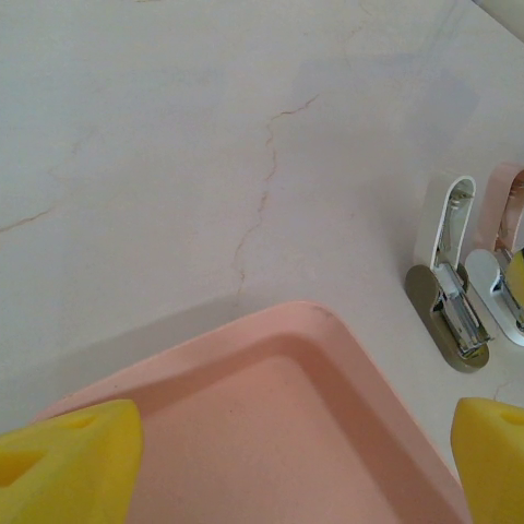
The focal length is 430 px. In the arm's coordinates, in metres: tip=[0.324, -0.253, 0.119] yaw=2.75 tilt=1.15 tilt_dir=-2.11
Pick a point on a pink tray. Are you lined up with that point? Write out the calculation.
Pink tray: pixel (300, 328)
Spot straight below the gripper: (221, 503)
Gap right in the image ≈ 0.028 m
Gap up in the image ≈ 0.071 m
Image right, in the arm's axes = (cos(yaw), sin(yaw)) = (cos(2.75), sin(2.75)) = (-0.924, 0.382)
Image up, in the arm's axes = (-sin(yaw), cos(yaw)) = (-0.382, -0.924)
Move = gap right * image right + gap up * image up = 0.028 * (-0.924, 0.382) + 0.071 * (-0.382, -0.924) = (-0.053, -0.055) m
Goal = tip + move = (0.324, -0.253) + (-0.053, -0.055) = (0.271, -0.308) m
Length of the move = sqrt((-0.053)^2 + (-0.055)^2) = 0.076 m
Lined up (within 0.02 m)? 0.076 >= 0.02, so no
